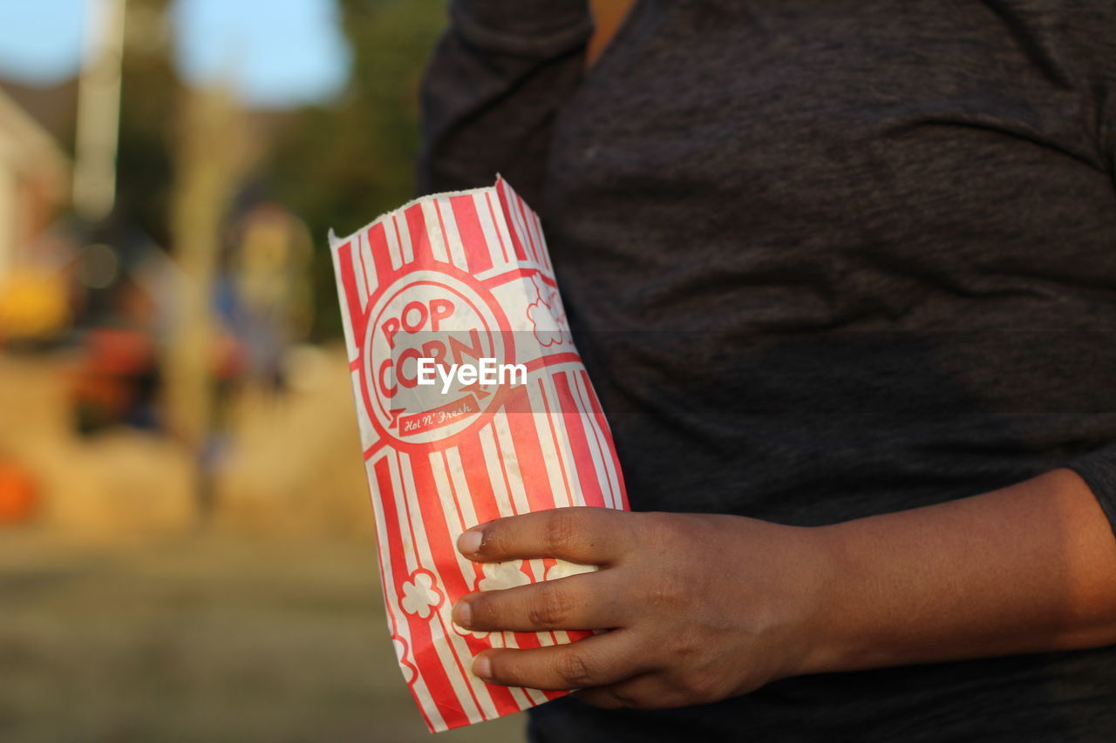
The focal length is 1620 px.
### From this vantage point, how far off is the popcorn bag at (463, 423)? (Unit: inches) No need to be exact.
approx. 24 inches

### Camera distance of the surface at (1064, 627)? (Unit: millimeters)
approx. 608 millimeters

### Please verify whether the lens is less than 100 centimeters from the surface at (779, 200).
yes

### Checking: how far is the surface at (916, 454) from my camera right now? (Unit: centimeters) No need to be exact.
approx. 65 centimeters

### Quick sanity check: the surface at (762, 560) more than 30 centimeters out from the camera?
yes

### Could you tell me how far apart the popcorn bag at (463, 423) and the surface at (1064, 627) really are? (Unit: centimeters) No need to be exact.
approx. 24 centimeters

